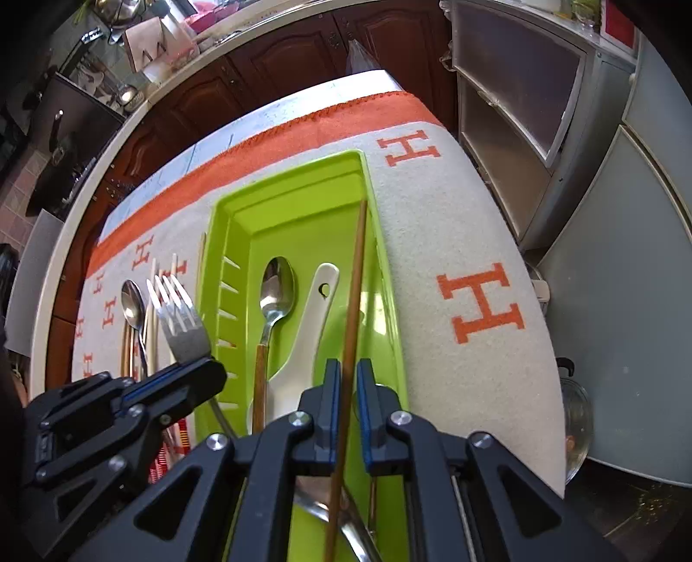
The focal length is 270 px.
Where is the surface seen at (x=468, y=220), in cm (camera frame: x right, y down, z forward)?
(8.5, -5.5, 16.6)

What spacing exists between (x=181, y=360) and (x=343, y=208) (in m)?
0.15

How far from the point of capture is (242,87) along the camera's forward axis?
2.131ft

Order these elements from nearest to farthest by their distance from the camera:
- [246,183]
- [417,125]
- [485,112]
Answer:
[417,125] < [246,183] < [485,112]

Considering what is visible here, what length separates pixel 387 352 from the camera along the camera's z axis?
15.1cm

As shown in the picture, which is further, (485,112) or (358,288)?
(485,112)

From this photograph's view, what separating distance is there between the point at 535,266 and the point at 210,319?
81.7cm

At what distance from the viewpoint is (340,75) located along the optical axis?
67.0cm

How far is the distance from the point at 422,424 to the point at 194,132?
3.817 ft

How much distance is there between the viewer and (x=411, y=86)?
71.8cm

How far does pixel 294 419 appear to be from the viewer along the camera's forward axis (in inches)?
3.07

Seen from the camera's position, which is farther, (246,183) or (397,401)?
(246,183)

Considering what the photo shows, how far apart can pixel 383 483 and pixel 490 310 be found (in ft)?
0.39

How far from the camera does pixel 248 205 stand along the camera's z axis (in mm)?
184

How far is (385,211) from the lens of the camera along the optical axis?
0.19m

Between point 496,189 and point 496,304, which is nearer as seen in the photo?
point 496,304

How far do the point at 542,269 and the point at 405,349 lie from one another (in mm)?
688

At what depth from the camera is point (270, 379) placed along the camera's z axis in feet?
0.49

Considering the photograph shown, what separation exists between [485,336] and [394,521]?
0.407 feet

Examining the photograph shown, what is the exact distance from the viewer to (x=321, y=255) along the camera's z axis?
0.19m

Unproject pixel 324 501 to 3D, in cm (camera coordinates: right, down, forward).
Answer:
(-1.3, 11.3, 11.5)

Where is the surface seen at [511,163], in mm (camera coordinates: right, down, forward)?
(472, -387, 581)

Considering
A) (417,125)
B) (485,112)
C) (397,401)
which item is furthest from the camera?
(485,112)
